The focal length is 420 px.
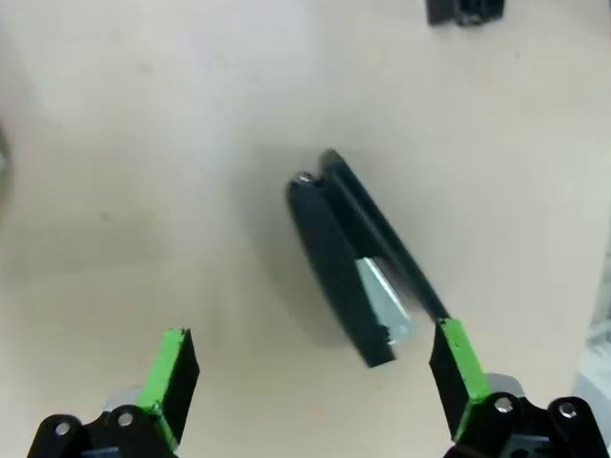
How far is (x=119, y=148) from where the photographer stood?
0.205 m

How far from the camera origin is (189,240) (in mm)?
222

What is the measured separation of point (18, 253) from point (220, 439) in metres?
0.176

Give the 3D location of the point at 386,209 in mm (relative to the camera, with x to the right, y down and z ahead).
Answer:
(45, -11, 234)

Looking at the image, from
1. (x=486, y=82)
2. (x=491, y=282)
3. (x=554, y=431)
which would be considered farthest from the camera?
(x=491, y=282)

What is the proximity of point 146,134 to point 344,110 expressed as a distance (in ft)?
0.337

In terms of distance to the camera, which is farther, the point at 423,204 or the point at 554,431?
the point at 423,204

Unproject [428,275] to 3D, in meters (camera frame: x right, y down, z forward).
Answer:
(0.074, 0.028, 0.248)

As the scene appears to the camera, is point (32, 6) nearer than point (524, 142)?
Yes

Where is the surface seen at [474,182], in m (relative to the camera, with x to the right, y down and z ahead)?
(0.099, -0.027, 0.237)

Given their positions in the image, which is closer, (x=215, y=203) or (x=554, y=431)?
(x=554, y=431)

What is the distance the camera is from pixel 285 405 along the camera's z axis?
0.259 m

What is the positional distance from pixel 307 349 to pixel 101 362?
128mm

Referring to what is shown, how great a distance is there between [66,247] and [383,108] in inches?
7.48

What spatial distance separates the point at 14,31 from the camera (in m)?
0.178

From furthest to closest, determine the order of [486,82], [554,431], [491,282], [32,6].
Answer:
1. [491,282]
2. [486,82]
3. [32,6]
4. [554,431]

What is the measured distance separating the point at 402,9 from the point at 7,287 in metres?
0.278

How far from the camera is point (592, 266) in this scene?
27.0 cm

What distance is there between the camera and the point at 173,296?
9.03 inches

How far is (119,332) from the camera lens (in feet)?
0.756

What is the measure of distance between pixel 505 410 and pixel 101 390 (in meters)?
0.240

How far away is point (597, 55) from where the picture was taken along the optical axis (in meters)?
0.228

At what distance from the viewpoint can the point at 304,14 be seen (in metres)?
0.201
